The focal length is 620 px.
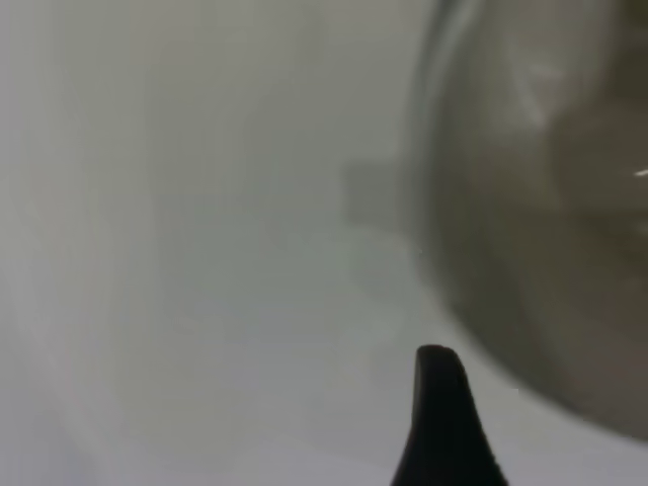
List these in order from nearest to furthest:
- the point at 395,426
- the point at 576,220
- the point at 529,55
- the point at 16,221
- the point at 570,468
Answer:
the point at 395,426 < the point at 529,55 < the point at 576,220 < the point at 570,468 < the point at 16,221

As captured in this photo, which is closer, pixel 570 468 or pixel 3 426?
pixel 570 468

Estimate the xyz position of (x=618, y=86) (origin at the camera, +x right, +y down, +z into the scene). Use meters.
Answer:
(0.069, -0.039, 0.150)

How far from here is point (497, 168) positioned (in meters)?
0.169

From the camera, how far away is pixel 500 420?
0.214m

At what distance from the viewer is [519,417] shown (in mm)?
211

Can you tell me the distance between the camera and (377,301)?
0.203m

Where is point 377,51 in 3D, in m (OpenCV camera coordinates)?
(0.012, -0.051, 0.160)

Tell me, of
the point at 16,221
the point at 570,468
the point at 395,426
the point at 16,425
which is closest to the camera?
the point at 395,426

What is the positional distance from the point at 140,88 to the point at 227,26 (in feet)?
0.122

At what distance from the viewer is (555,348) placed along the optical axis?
0.632 ft

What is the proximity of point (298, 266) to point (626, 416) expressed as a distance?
4.51 inches

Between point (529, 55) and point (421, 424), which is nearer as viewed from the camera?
point (421, 424)

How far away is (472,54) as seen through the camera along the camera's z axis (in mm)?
153

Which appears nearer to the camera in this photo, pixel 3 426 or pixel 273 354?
pixel 273 354

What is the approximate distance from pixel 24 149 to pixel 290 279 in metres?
0.103

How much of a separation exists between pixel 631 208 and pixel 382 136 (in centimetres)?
6.8

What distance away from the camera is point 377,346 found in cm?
21.3

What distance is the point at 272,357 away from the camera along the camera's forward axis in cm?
23.3

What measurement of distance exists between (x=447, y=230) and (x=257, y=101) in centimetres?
6.6

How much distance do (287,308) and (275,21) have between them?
0.096 m

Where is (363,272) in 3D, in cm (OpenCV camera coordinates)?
(1.1, 0.7, 19.8)

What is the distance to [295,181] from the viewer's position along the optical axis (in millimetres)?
188
